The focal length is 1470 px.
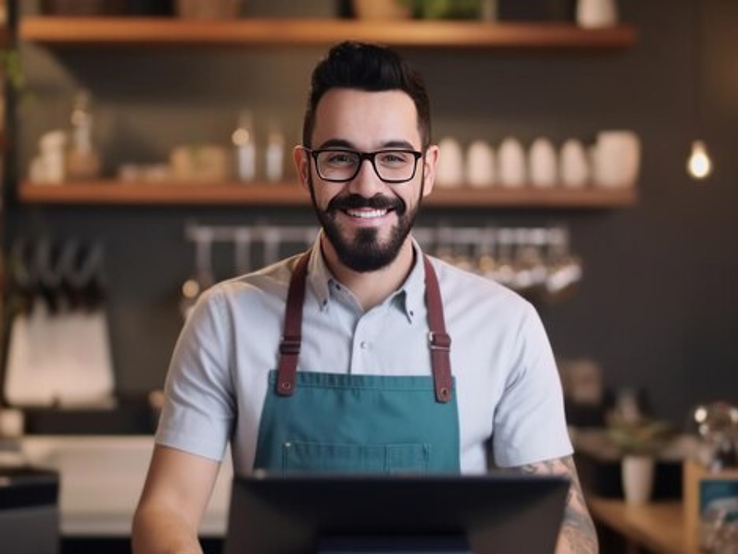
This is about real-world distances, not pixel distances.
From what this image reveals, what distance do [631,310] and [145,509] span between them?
345 cm

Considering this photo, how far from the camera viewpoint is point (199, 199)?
16.5 ft

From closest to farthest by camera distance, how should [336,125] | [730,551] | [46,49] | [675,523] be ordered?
[336,125]
[730,551]
[675,523]
[46,49]

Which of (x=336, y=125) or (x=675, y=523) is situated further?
(x=675, y=523)

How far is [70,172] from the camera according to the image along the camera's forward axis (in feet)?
16.5

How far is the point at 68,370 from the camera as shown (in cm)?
513

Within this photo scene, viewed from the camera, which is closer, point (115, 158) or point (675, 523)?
point (675, 523)

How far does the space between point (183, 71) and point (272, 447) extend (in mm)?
3210

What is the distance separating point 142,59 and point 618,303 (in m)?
1.94

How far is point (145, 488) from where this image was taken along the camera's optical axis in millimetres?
2222

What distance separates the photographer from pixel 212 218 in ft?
17.4

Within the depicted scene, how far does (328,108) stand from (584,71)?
10.7ft

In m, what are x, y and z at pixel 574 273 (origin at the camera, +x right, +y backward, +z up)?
(0.71, -5.11, 0.01)

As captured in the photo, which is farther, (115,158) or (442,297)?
(115,158)

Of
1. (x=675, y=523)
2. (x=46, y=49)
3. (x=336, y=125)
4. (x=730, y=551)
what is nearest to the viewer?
(x=336, y=125)

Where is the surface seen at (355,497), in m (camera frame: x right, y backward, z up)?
(-0.02, -1.64, -0.25)

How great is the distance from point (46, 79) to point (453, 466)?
133 inches

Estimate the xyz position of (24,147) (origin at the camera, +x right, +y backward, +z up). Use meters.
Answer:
(-1.24, -5.24, 0.46)

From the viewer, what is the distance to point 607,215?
5.36m

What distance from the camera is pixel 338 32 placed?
16.3ft

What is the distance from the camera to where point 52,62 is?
5.26 metres

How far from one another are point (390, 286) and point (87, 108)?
3103mm

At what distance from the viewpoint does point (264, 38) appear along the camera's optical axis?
4984mm
